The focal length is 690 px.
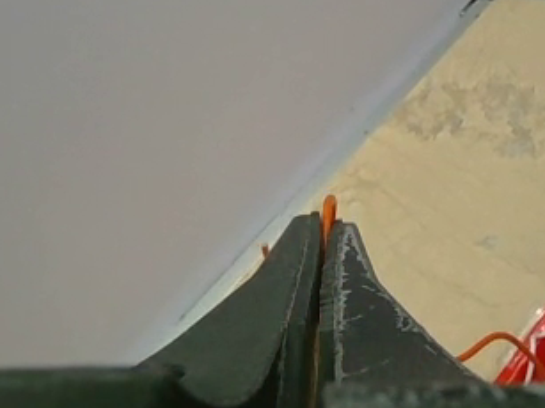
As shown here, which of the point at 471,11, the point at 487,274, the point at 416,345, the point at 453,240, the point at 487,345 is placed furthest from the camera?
the point at 471,11

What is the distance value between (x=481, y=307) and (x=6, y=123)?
14.44 inches

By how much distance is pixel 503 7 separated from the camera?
76.6 cm

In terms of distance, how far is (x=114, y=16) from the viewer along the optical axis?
20.80 inches

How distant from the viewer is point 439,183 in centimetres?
61.8

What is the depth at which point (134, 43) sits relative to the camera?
544 millimetres

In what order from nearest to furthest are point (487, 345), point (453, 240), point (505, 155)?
1. point (487, 345)
2. point (453, 240)
3. point (505, 155)

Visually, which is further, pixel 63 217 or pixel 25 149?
pixel 63 217

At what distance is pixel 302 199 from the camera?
676 mm

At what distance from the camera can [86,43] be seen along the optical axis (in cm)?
52.0

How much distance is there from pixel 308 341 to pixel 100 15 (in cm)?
47.8

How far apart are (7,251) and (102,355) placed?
0.421 feet

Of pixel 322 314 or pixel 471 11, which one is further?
pixel 471 11

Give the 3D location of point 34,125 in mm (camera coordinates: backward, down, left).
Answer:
(-515, -58, 168)

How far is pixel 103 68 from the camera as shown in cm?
53.4

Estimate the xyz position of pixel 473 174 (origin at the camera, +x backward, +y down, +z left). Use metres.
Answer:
(-0.610, -0.026, -0.181)

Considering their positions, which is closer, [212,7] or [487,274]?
[487,274]

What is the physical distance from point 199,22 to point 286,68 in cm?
10.7

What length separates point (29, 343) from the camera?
0.562 m

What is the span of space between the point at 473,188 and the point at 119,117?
0.303 m

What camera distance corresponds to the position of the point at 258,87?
0.636 m

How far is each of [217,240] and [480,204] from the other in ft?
0.785

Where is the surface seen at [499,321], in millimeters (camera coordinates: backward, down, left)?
(-502, 87, -166)
